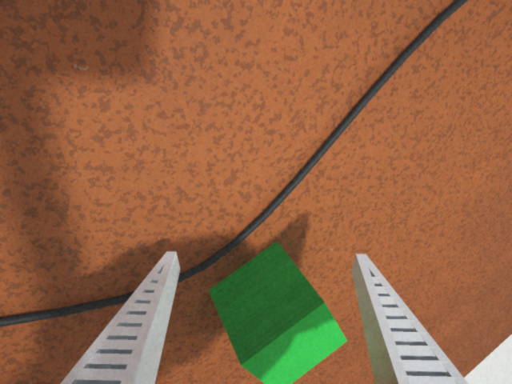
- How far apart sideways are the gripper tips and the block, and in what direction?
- right by 0.005 meters
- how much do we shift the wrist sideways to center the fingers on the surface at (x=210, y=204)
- left by 0.024 meters
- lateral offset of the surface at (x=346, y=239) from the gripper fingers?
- right by 0.049 meters
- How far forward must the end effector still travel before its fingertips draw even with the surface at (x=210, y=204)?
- 0.021 meters
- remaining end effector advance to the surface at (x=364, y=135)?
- 0.058 meters
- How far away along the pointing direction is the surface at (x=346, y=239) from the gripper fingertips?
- 0.052 meters
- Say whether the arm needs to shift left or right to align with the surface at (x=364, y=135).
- right
